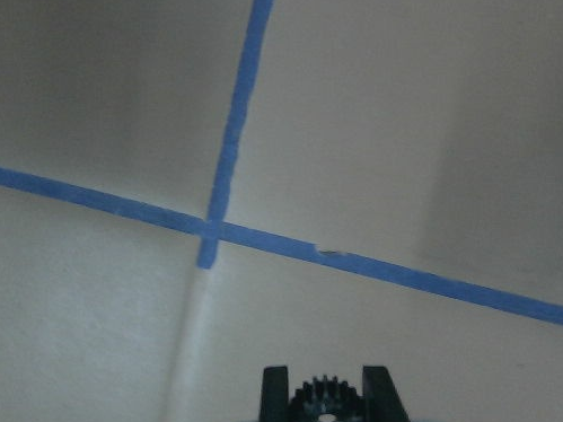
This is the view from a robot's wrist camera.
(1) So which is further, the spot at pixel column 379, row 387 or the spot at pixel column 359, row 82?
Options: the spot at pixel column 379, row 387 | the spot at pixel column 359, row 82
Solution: the spot at pixel column 359, row 82
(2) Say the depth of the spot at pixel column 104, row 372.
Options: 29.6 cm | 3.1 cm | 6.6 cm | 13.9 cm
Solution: 29.6 cm
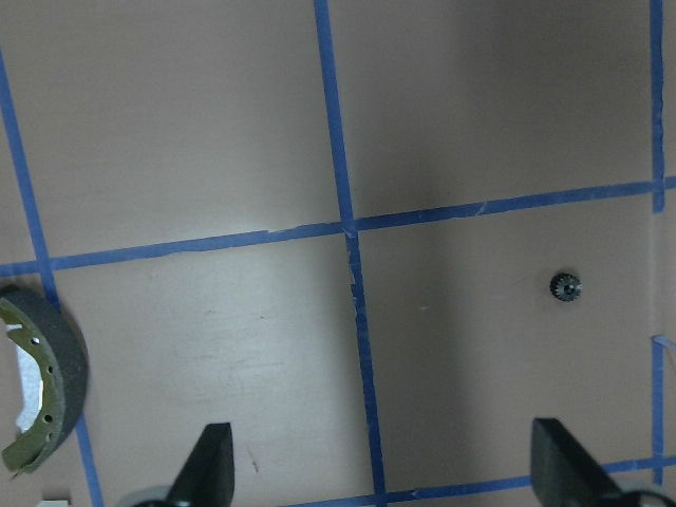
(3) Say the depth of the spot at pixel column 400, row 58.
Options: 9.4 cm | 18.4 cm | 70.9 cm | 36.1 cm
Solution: 36.1 cm
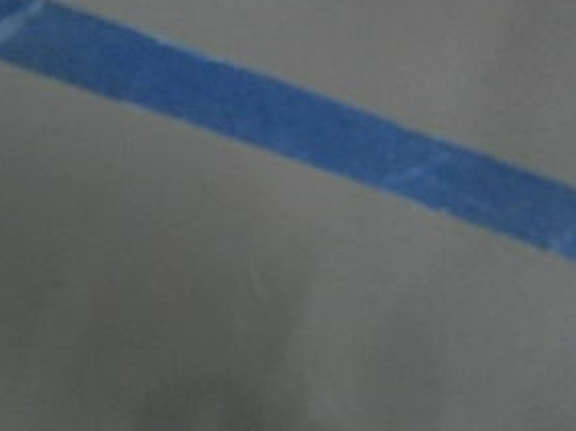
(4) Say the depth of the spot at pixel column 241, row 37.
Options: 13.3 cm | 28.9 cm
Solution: 13.3 cm
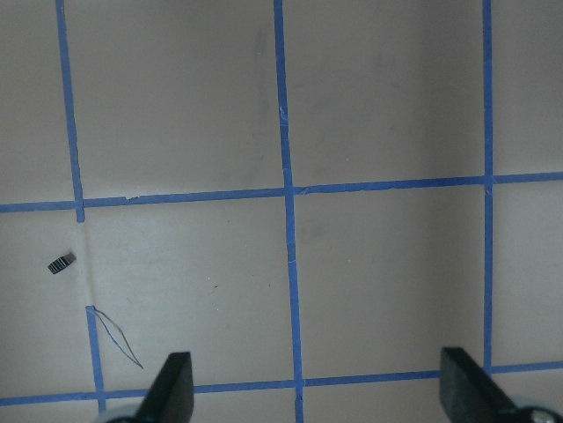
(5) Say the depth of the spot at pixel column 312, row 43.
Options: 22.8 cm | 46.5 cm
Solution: 46.5 cm
